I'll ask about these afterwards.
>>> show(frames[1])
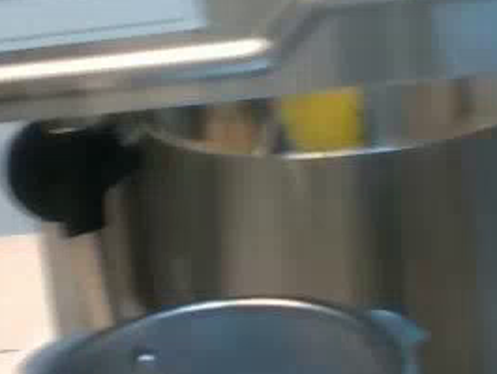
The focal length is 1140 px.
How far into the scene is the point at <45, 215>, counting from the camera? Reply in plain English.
The z-distance from the camera to the point at <45, 215> is 293 millimeters.
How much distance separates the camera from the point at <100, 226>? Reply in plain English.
The range from the camera to the point at <100, 226> is 295 millimeters.
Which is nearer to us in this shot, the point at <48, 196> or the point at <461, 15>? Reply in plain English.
In the depth comparison of the point at <48, 196> and the point at <461, 15>, the closer one is the point at <461, 15>.
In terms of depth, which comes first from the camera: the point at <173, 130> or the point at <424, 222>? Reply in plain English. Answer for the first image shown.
Of the point at <173, 130> and the point at <424, 222>, the camera is closer to the point at <173, 130>.
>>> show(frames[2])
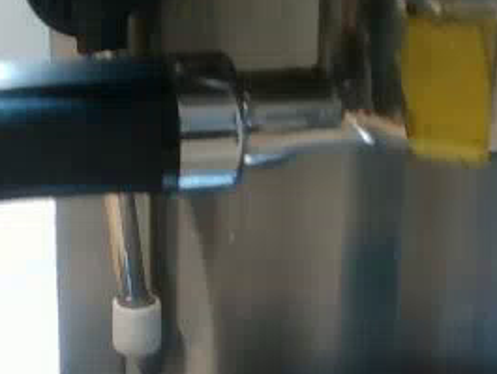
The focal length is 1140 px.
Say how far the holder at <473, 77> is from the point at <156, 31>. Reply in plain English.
Measured point to point, the holder at <473, 77> and the point at <156, 31> are 105 millimeters apart.
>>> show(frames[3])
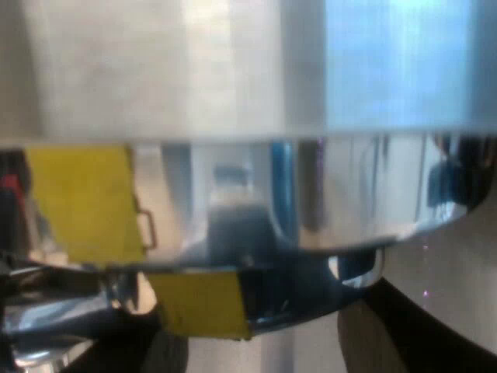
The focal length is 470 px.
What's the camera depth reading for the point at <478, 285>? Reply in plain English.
The z-distance from the camera to the point at <478, 285> is 158 millimeters.
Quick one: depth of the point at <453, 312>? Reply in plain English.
The point at <453, 312> lies at roughly 163 millimeters from the camera.
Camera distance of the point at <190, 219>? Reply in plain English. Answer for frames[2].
The z-distance from the camera to the point at <190, 219> is 308 millimeters.
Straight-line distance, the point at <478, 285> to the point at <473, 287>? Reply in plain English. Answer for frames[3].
The actual distance between the point at <478, 285> and the point at <473, 287> is close to 2 millimeters.
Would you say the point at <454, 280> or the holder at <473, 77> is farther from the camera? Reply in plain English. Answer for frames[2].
Seen from the camera, of the point at <454, 280> and the holder at <473, 77> the further one is the point at <454, 280>.
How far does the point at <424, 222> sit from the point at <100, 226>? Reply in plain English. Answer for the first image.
The direct distance between the point at <100, 226> and the point at <424, 222> works out to 83 millimeters.
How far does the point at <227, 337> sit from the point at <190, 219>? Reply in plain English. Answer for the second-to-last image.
The point at <190, 219> and the point at <227, 337> are 36 millimeters apart.
